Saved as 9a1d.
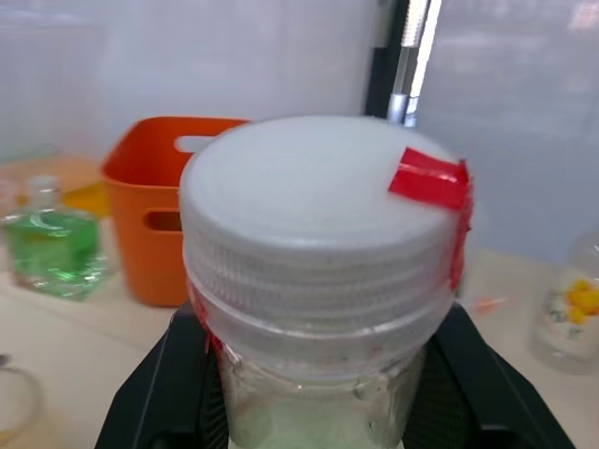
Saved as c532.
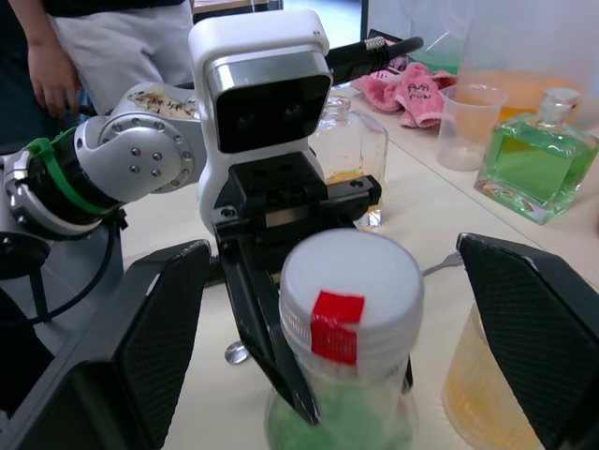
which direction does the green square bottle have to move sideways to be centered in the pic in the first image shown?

right

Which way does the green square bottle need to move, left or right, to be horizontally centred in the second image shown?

left

